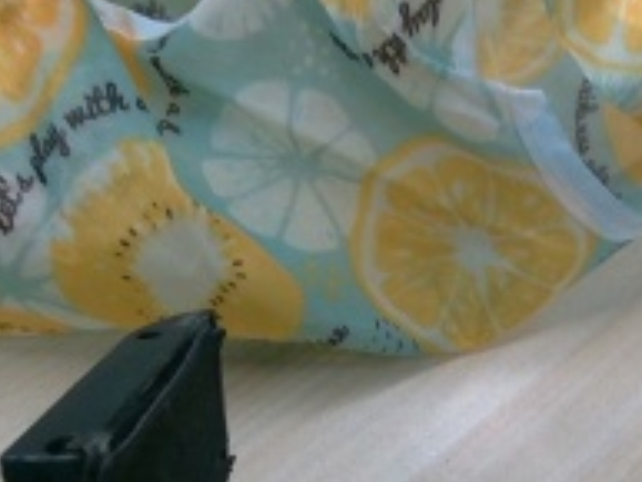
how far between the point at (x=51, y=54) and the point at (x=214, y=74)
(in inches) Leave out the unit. 1.1
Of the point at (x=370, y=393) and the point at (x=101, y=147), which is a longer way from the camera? point at (x=370, y=393)
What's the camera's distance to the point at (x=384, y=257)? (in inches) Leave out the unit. 5.7
